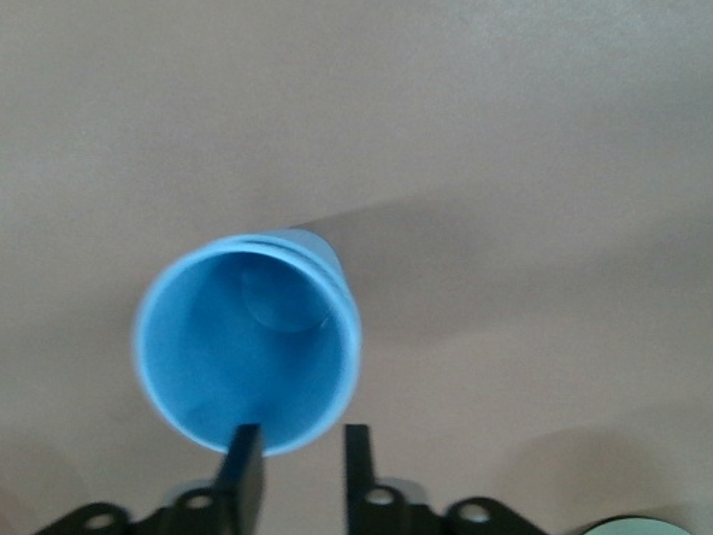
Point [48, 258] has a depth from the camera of 32.5 cm.
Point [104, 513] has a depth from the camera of 11.0 cm.
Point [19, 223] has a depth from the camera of 32.1 cm.
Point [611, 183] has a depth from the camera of 30.1 cm.
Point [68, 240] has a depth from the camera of 32.2 cm.
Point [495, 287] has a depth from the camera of 31.7 cm.
